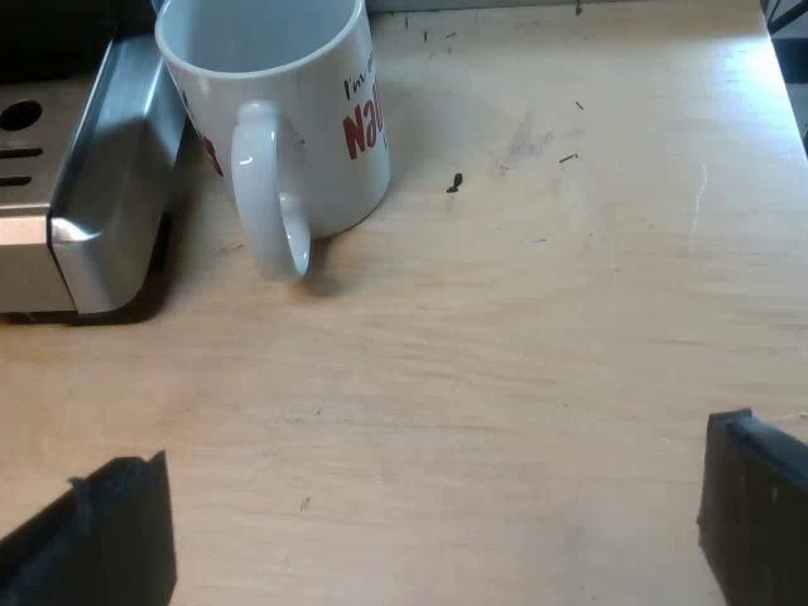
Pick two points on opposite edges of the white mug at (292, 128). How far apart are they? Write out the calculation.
Physical span ≈ 7.5 cm
Endpoints: (206, 143), (383, 114)
Apparent span = √((383 - 206)² + (143 - 114)²) = 179 px
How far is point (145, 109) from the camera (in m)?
0.339
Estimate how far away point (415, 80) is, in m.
0.414
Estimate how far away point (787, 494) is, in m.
0.086
